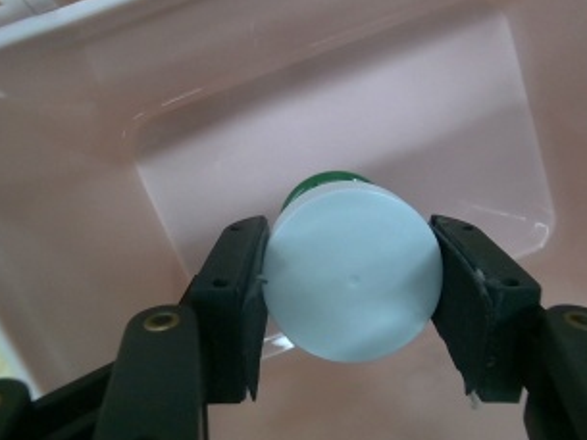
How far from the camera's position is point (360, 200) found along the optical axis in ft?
0.28

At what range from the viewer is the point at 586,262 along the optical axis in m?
0.21

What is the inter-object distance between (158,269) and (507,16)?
0.699 feet

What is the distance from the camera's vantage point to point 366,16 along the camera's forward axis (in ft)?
0.67

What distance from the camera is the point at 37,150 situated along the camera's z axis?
0.13 metres

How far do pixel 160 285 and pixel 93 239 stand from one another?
50 mm

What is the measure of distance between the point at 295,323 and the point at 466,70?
0.18m

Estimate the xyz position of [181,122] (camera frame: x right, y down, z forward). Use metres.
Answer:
(-0.055, -0.049, 0.209)

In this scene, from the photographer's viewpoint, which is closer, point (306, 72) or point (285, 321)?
point (285, 321)

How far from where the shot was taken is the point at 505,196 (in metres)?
0.23

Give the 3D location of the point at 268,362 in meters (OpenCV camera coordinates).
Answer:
(-0.014, 0.083, 0.242)

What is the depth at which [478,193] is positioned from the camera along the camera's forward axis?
8.96 inches

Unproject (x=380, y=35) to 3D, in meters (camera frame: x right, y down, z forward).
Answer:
(0.043, -0.092, 0.206)

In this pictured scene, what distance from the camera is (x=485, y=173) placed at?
22.6 centimetres

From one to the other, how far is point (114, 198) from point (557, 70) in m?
0.21

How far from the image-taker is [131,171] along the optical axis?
0.21 metres

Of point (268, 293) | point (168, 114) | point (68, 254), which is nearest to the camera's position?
point (268, 293)

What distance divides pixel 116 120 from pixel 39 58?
110 millimetres

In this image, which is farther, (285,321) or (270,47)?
(270,47)

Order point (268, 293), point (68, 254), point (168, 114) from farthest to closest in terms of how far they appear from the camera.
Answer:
point (168, 114) > point (68, 254) > point (268, 293)

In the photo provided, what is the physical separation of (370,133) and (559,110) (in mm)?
95

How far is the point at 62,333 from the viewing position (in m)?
0.12

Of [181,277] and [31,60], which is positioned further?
[181,277]
